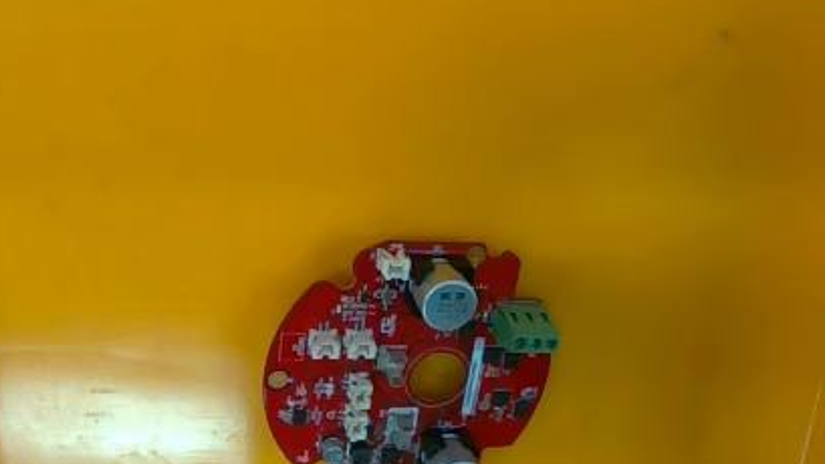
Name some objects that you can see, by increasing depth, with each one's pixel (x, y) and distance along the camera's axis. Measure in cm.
- white cable connector: [392, 265], 22.3 cm
- white cable connector: [360, 343], 22.8 cm
- white cable connector: [358, 388], 23.3 cm
- white cable connector: [356, 424], 23.8 cm

